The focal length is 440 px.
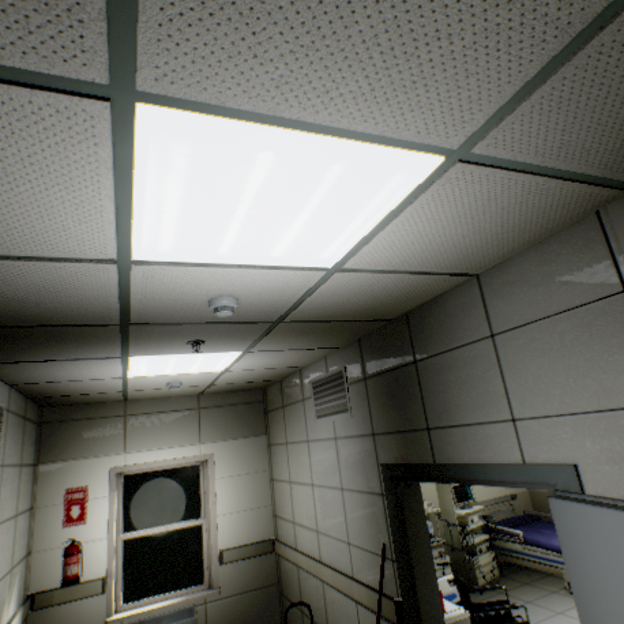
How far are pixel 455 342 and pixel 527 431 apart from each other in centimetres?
72

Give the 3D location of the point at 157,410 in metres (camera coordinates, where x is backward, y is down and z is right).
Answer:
(-6.45, 1.40, -2.21)

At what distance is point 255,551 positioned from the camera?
6.35 metres

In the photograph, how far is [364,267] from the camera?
7.57 feet

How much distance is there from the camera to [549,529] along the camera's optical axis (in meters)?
6.90

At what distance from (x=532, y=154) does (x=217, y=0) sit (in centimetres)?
113

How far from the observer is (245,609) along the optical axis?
20.2 feet

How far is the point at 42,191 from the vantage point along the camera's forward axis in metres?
1.35

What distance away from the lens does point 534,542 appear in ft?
21.4

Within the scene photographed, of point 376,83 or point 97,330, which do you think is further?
point 97,330

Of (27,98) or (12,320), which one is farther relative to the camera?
(12,320)

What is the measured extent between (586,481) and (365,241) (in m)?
1.54

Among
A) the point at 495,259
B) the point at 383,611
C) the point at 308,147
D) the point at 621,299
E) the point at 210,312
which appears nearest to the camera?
the point at 308,147

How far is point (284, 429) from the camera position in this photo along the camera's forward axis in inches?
243

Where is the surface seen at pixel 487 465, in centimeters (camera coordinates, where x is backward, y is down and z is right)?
(-262, 91, 105)

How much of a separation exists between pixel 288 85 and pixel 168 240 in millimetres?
925

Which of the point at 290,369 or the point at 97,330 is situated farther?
the point at 290,369

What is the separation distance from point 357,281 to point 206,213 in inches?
45.1

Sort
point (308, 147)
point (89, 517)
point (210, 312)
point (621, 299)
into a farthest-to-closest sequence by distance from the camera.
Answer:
point (89, 517) → point (210, 312) → point (621, 299) → point (308, 147)

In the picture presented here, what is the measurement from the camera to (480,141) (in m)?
1.34

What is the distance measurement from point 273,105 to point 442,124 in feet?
1.65

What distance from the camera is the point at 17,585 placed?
4853 mm

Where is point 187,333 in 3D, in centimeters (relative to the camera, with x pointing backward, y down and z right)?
(-317, 14, -89)
